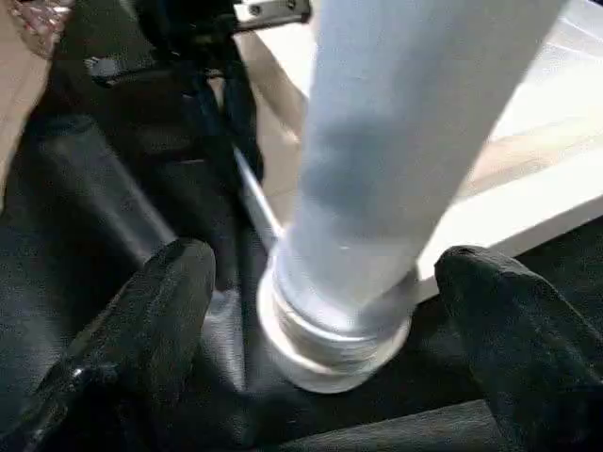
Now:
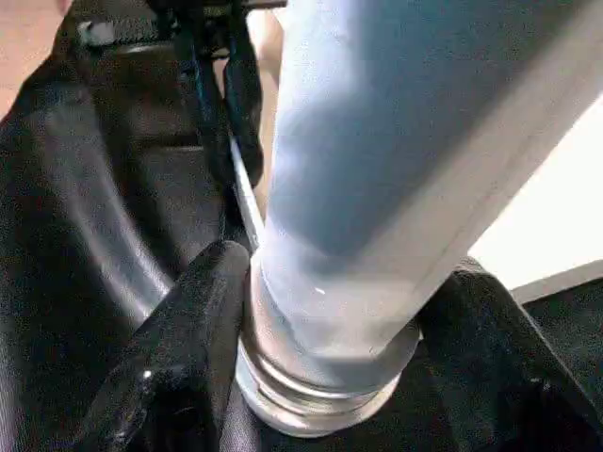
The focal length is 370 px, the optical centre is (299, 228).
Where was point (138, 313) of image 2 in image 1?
hidden
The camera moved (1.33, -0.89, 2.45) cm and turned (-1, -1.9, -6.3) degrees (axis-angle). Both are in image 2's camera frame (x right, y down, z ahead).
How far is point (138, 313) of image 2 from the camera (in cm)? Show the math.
In image 1: hidden, so can't triangulate
Estimated depth ≈ 17.9 cm
